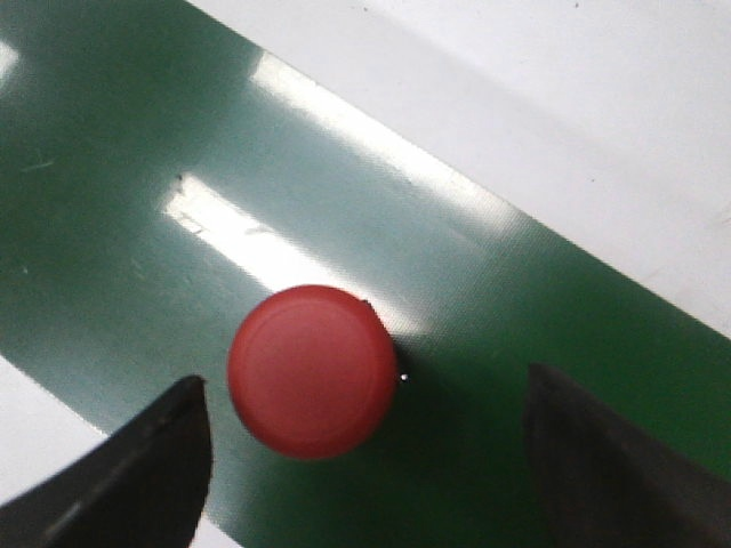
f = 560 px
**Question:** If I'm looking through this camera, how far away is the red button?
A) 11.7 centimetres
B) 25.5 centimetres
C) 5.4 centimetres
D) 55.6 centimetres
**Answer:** A)

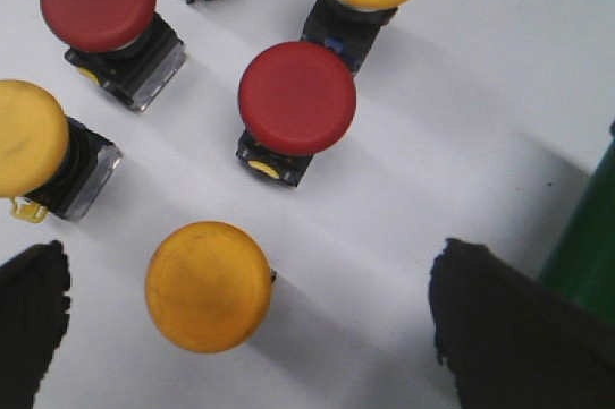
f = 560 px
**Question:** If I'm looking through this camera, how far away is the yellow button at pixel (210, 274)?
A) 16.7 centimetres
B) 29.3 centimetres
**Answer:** A)

